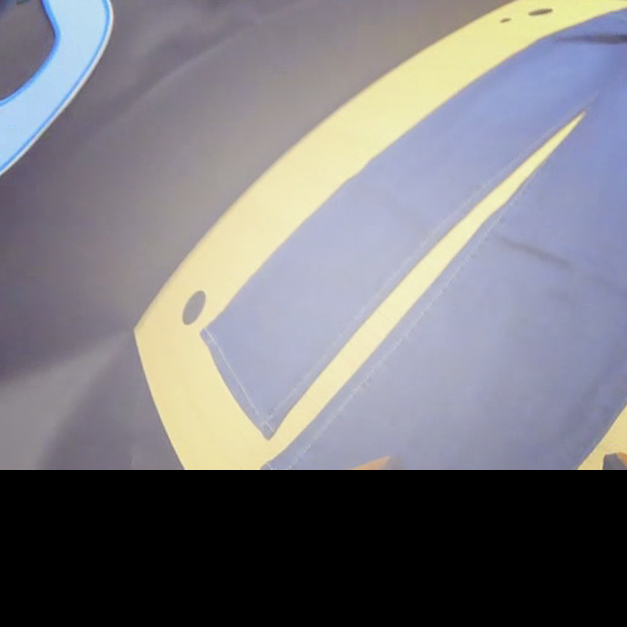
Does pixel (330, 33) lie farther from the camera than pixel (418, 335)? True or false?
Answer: true
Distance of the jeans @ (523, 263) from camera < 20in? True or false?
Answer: true
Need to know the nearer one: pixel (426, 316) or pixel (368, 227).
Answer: pixel (426, 316)
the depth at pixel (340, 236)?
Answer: about 17.8in
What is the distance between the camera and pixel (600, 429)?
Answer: about 6.5in
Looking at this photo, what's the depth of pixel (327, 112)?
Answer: about 27.1in
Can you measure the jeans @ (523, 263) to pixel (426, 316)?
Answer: about 3.6in
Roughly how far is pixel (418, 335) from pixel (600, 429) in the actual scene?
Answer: about 6.4in
